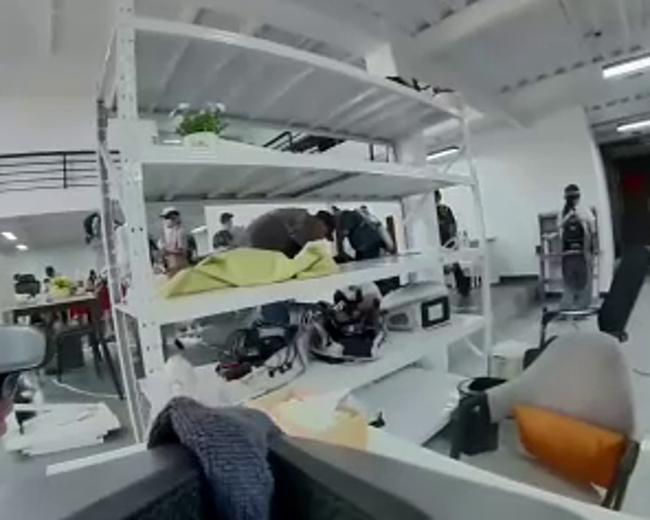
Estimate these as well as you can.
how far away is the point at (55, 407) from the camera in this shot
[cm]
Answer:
155.2 centimeters
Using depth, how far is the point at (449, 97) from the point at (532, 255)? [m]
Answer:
4.059 meters
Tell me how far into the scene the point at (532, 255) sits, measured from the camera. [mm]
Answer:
5016 millimeters
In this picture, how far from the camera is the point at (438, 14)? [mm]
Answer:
2407 millimeters
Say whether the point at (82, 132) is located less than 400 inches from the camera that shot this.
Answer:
yes
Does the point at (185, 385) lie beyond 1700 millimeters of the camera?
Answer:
no
